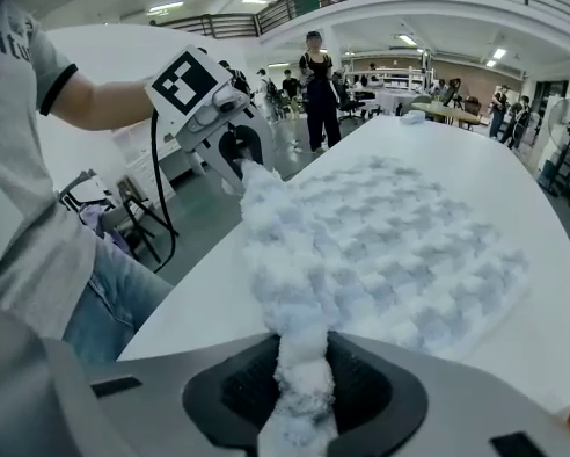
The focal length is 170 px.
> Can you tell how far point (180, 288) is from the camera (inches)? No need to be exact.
That's 9 inches.
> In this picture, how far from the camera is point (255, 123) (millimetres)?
Roughly 218 millimetres from the viewpoint.
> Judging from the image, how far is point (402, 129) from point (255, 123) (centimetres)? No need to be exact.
Somewhere around 55 centimetres.
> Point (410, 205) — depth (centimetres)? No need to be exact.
Depth: 21 centimetres.
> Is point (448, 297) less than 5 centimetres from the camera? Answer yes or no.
no
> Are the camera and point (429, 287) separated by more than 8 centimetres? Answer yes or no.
yes
